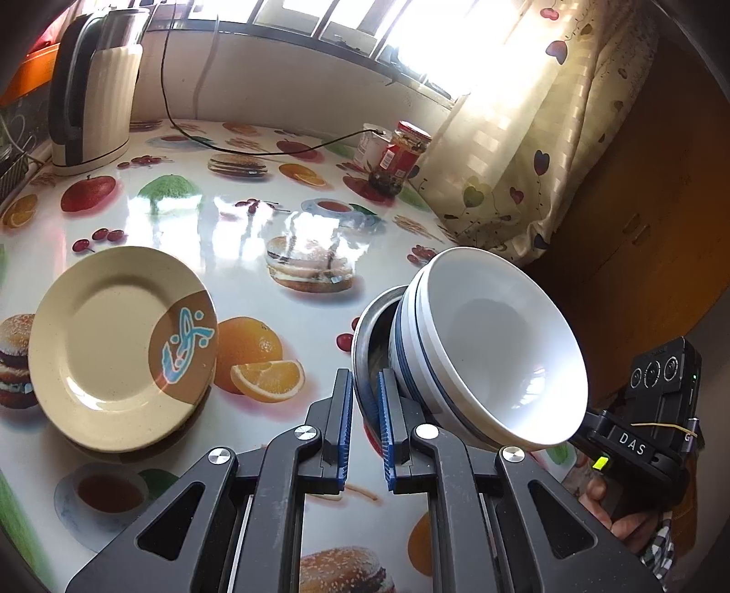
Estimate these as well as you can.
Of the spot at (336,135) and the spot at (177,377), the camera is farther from the spot at (336,135).
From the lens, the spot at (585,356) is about 77.2 cm away.
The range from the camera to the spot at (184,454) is 13.1 cm.
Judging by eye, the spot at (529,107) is 41.7 cm from the camera.
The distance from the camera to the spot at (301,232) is 31.3 cm.
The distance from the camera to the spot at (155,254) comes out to 16.7 cm.
